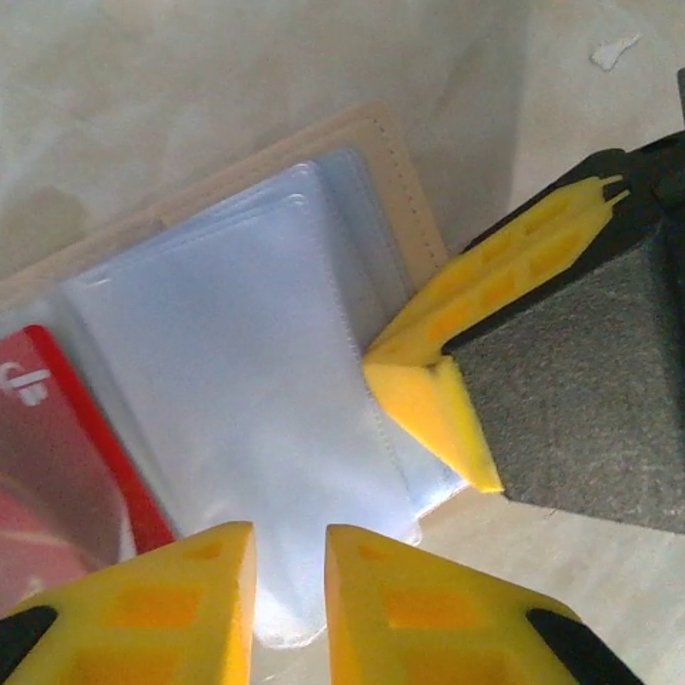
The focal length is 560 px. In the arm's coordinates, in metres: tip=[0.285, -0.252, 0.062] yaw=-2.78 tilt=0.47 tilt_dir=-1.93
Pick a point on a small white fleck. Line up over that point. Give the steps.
Small white fleck: at (614, 53)
Spot straight below the gripper: (230, 467)
Gap right in the picture ≈ 0.108 m
Gap up in the picture ≈ 0.109 m
Picture right, in the arm's axes = (cos(yaw), sin(yaw)) = (cos(-2.78), sin(-2.78)) = (-0.935, -0.354)
Picture up, in the arm's axes = (-sin(yaw), cos(yaw)) = (0.354, -0.935)
Move = gap right * picture right + gap up * picture up = 0.108 * (-0.935, -0.354) + 0.109 * (0.354, -0.935) = (-0.062, -0.140) m
New position = tip + move = (0.285, -0.252) + (-0.062, -0.140) = (0.223, -0.392) m
Distance to move = sqrt((-0.062)^2 + (-0.140)^2) = 0.153 m
Lined up already (within 0.02 m)? 0.153 >= 0.02, so no
